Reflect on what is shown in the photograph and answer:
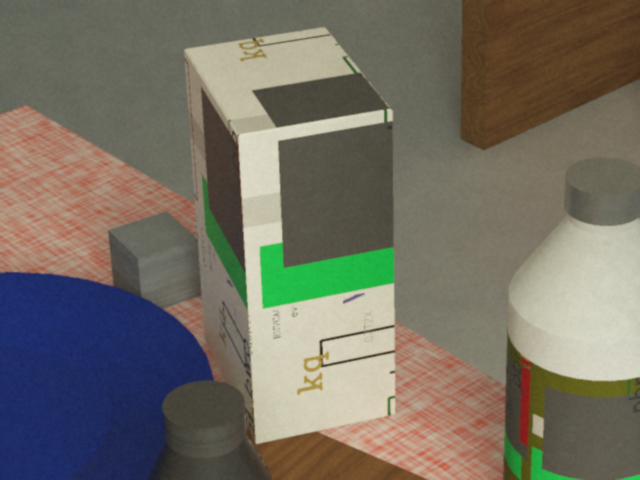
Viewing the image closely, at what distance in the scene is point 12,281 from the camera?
0.935 m

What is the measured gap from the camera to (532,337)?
27.71 inches

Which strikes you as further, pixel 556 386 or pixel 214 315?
pixel 214 315

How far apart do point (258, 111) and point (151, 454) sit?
160 millimetres

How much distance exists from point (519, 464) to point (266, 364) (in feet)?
0.440

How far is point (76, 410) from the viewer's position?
85.8 cm

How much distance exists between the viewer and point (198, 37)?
3.359m

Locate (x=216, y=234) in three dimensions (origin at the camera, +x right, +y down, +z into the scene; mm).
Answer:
(-47, -2, 837)

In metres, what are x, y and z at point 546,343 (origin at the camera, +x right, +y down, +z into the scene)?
(0.086, 0.039, 0.699)

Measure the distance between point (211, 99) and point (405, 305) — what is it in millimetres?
1784

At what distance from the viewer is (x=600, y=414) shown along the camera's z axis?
705 millimetres

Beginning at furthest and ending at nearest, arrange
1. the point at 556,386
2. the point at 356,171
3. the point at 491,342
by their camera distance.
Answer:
the point at 491,342
the point at 356,171
the point at 556,386

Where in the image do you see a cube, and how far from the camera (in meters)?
[156,260], 0.923 meters

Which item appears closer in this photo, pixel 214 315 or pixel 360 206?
pixel 360 206

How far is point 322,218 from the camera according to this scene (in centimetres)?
78.9

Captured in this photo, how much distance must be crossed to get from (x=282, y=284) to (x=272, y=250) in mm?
18

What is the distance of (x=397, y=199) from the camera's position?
282.2cm

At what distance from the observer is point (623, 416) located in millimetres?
706
